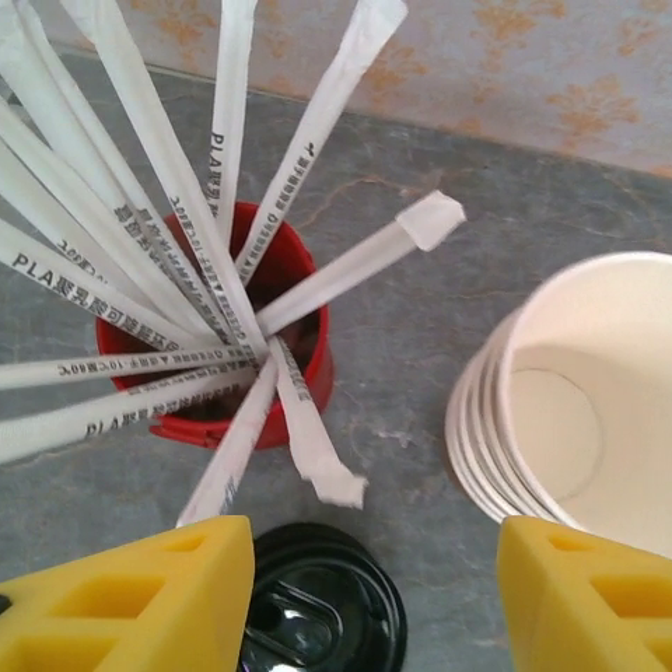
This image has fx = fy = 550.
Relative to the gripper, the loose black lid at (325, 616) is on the left.
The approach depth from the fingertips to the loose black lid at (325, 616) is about 4.1 inches.
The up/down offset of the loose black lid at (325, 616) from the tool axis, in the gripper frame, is 6.2 inches down.
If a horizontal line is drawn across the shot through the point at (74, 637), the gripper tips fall above it.
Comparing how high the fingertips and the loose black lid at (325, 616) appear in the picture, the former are higher.
